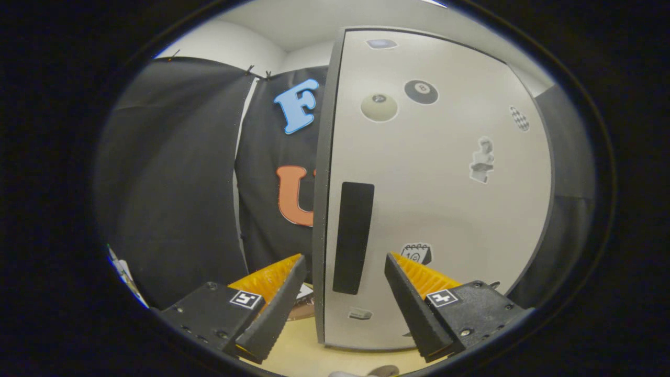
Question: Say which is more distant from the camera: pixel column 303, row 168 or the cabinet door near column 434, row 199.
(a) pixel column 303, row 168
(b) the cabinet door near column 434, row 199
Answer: (a) pixel column 303, row 168

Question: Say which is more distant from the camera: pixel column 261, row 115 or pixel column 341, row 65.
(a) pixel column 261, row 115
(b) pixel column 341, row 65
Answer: (a) pixel column 261, row 115

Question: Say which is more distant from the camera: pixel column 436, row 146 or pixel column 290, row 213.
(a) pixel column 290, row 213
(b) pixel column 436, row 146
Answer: (a) pixel column 290, row 213

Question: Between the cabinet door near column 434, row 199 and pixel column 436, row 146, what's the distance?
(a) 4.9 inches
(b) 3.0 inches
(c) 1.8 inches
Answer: (b) 3.0 inches

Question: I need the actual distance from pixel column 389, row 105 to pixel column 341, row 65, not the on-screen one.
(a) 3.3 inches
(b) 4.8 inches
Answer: (b) 4.8 inches

